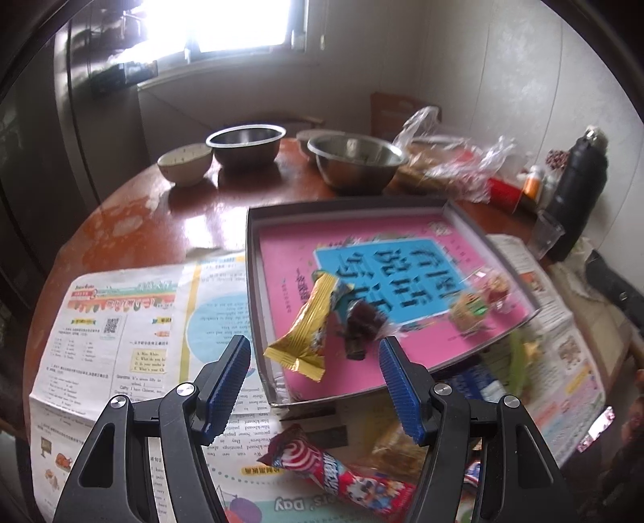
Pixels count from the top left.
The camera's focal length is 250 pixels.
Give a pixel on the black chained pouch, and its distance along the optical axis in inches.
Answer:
I don't see the black chained pouch anywhere in the frame.
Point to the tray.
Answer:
(461, 216)
